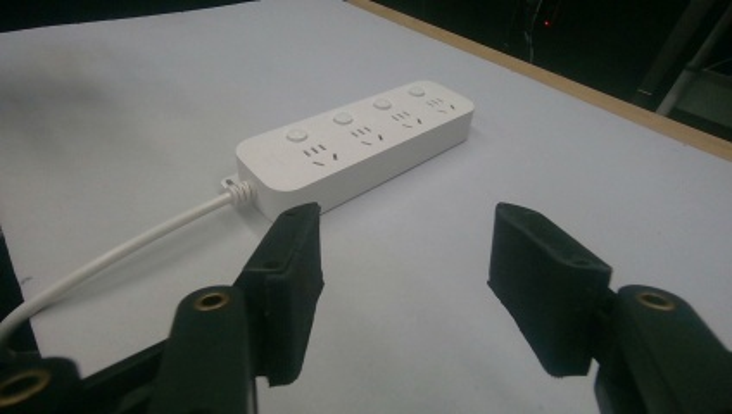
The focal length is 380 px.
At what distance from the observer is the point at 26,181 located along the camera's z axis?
26.0cm

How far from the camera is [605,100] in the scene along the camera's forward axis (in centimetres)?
44.4

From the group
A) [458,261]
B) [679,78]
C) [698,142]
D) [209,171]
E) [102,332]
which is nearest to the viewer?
[102,332]

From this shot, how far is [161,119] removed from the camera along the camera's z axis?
1.091 ft

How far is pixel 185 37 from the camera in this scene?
48.0 cm

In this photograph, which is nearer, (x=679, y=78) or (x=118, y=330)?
(x=118, y=330)

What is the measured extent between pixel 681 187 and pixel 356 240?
0.963ft

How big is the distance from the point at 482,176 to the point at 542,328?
0.804 ft

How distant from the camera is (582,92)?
45.6cm

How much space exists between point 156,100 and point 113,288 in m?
0.219

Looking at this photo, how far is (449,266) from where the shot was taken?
238 millimetres

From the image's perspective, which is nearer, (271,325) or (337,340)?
(271,325)

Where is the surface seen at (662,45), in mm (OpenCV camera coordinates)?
(968, -526, 1215)

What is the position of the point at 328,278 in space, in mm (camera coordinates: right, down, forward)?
(-22, 43, 223)

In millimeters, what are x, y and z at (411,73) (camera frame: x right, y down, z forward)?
(56, -160, 450)

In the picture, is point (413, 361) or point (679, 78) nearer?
point (413, 361)

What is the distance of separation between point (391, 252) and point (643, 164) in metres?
0.273

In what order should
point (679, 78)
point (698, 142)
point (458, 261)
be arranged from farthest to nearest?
point (679, 78) > point (698, 142) > point (458, 261)

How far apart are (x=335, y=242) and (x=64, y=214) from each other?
177 millimetres

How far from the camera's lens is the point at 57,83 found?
364 millimetres

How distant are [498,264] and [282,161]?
0.184 m

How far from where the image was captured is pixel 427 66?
472 mm

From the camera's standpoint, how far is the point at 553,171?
32.5cm
